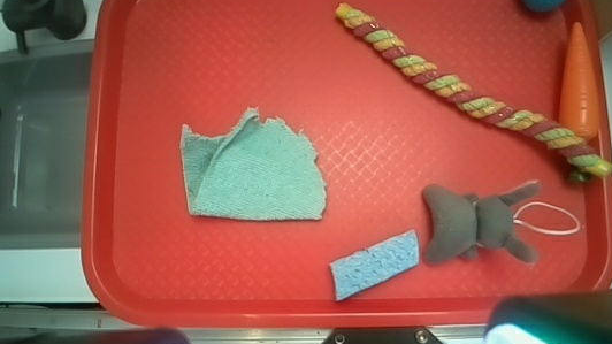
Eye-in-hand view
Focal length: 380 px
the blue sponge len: 6.5 cm.
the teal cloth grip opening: 10.0 cm.
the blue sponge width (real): 2.7 cm.
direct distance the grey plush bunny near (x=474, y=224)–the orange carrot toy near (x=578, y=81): 14.6 cm.
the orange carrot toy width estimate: 2.6 cm.
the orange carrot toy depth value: 28.6 cm.
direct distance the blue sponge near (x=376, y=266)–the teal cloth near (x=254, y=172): 11.3 cm.
